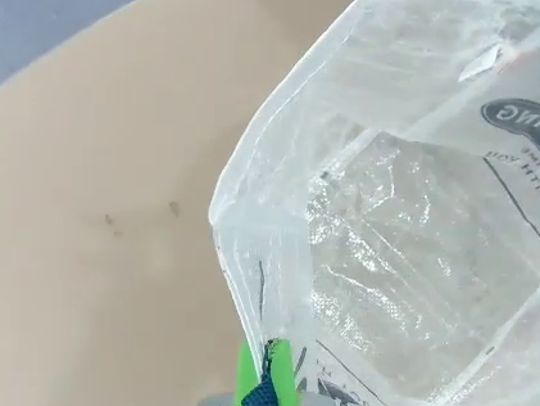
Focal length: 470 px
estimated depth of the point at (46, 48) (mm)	1318
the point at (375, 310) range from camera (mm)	340
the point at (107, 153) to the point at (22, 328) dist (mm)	182
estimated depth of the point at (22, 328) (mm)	381
